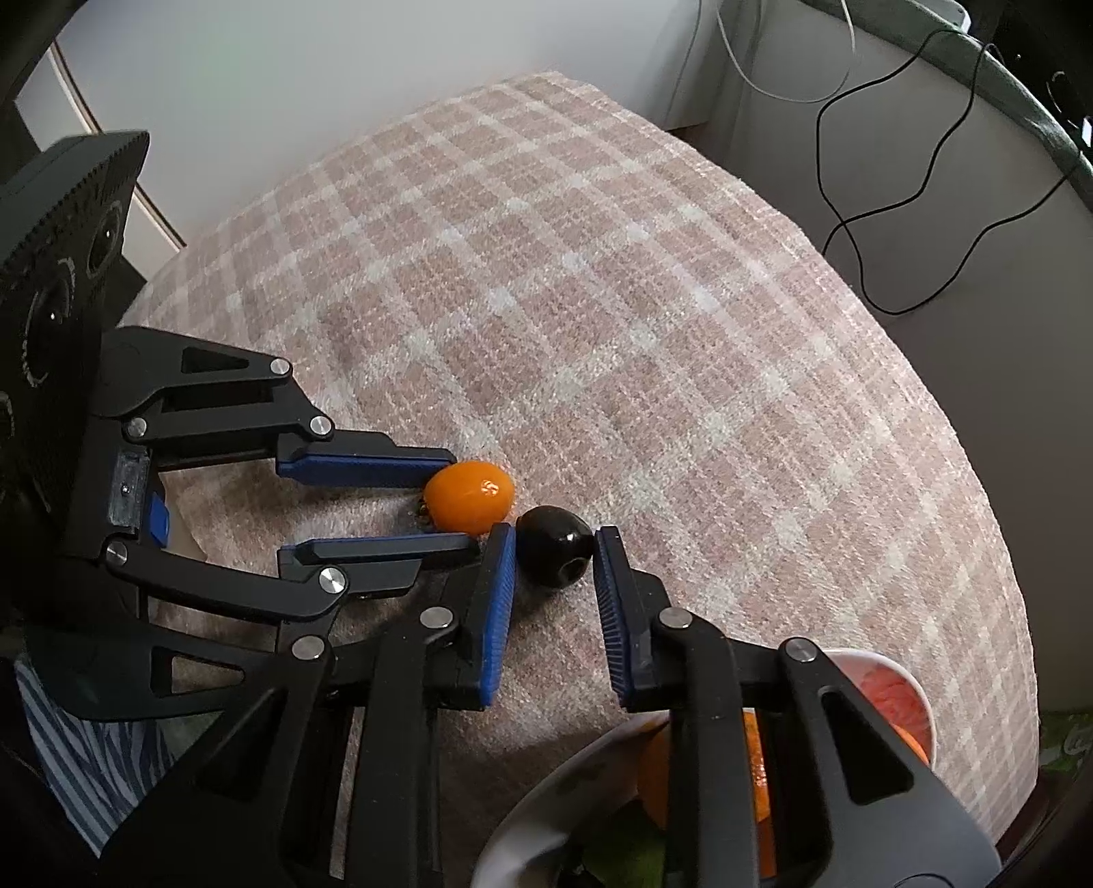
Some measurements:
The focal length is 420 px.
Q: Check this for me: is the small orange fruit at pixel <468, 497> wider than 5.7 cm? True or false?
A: False.
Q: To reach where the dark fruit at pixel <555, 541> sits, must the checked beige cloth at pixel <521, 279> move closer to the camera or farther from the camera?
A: Closer.
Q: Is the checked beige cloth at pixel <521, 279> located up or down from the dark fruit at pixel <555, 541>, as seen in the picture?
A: Up.
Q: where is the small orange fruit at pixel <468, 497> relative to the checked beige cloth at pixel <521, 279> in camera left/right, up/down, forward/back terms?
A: Left: 1.2 cm, down: 8.7 cm and back: 5.2 cm.
